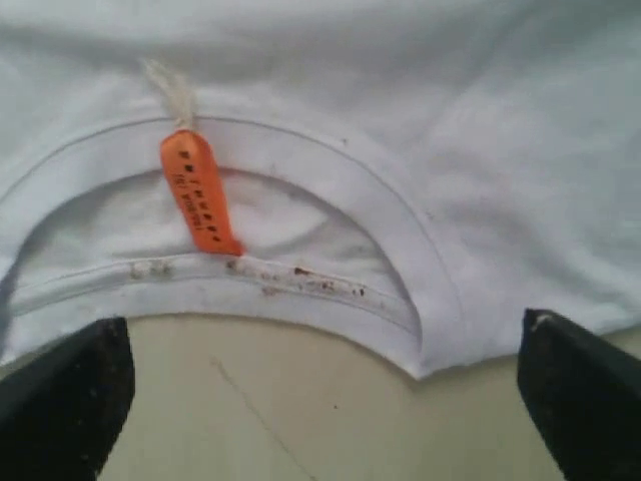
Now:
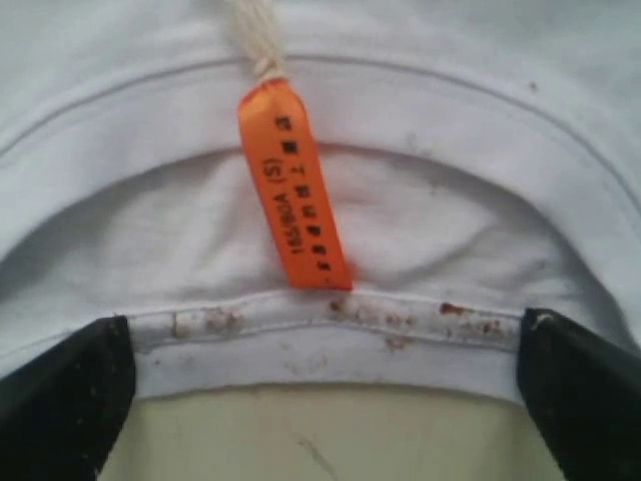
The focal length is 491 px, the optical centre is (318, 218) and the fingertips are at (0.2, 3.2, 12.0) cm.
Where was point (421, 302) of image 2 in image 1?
[281, 266]
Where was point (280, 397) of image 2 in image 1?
[200, 323]
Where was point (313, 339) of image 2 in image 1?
[218, 285]
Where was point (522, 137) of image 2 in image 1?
[338, 171]
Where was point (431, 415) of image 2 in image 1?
[296, 342]
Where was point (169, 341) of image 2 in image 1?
[130, 281]
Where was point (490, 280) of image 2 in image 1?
[326, 255]
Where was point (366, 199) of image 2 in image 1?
[250, 203]
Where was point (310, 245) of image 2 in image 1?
[206, 225]
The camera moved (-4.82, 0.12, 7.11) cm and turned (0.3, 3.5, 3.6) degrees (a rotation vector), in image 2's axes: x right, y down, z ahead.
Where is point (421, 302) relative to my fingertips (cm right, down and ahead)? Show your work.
In image 1: (281, 266)
Lens distortion: small
With the camera's turn undone = (281, 266) rotated by (-0.3, -3.5, -3.6) degrees = (254, 272)
Shift in x = 254 - 421 = -167 px
Pixels from centre = 254 - 318 = -64 px
Depth = (focal length · move right - pixels from centre · move ahead) / shift = (491 · (-4.82) - (-64) · 7.11) / (-167) = (-2366.62 - (-455.04)) / (-167) = -1911.58 / (-167) = 11.4 cm
Right of the camera = (x - centre x) · depth / focal length = (421 - 318) · 11.4 / 491 = 2.4 cm
Down from the camera = (y - centre y) · depth / focal length = (302 - 218) · 11.4 / 491 = 2.0 cm
From the fingertips = (right, down, depth) - fingertips = (2.4, 2.0, 11.4) - (0.2, 3.2, 12.0) = (2.2, -1.2, -0.6) cm
Is that point where the fingertips would close? maybe
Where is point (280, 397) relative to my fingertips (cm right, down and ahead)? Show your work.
In image 1: (200, 323)
Lens distortion: small
With the camera's turn undone = (200, 323) rotated by (-0.3, -3.5, -3.6) degrees = (175, 336)
Shift in x = 175 - 280 = -105 px
Pixels from centre = 175 - 318 = -143 px
Depth = (focal length · move right - pixels from centre · move ahead) / shift = (491 · (-4.82) - (-143) · 7.11) / (-105) = (-2366.62 - (-1016.73)) / (-105) = -1349.89 / (-105) = 12.9 cm
Right of the camera = (x - centre x) · depth / focal length = (280 - 318) · 12.9 / 491 = -1.0 cm
Down from the camera = (y - centre y) · depth / focal length = (397 - 218) · 12.9 / 491 = 4.7 cm
From the fingertips = (right, down, depth) - fingertips = (-1.0, 4.7, 12.9) - (0.2, 3.2, 12.0) = (-1.2, 1.5, 0.9) cm
Is that point where the fingertips would close? maybe
